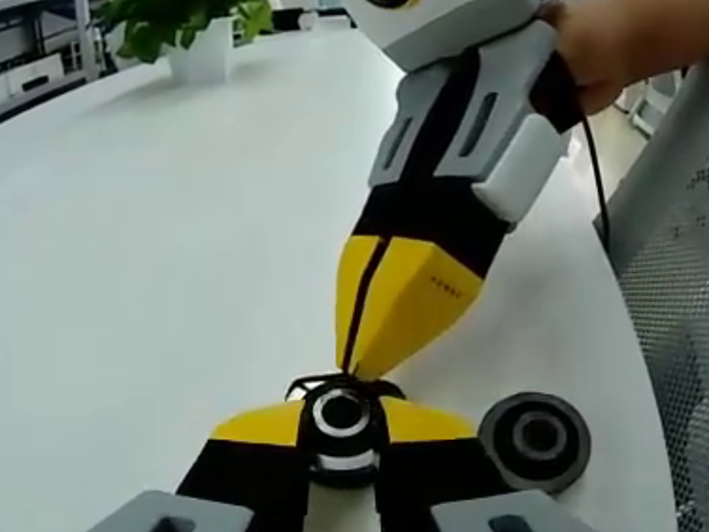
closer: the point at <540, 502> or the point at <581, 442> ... The point at <540, 502>.
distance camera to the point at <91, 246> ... 0.242 meters.
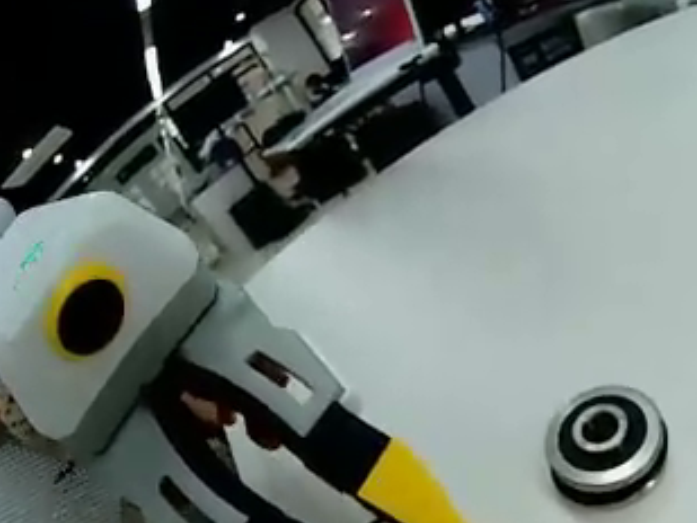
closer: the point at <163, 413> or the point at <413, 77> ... The point at <163, 413>.
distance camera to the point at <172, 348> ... 0.156 meters.
